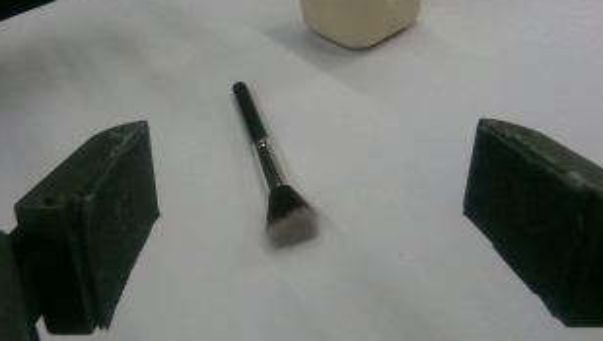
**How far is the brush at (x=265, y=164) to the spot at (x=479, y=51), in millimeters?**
189 millimeters.

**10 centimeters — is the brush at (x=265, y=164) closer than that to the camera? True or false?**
False.

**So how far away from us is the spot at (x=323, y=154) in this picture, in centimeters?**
26.4 centimeters.

